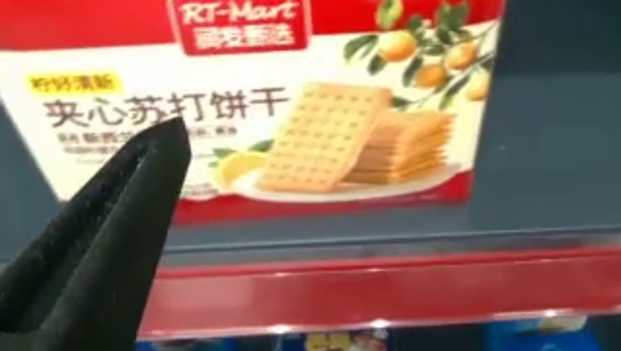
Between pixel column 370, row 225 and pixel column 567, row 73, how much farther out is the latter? 3.0 inches.
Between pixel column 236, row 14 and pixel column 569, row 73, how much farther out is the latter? 6.7 inches.
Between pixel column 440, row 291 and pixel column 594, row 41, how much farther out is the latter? 3.8 inches.
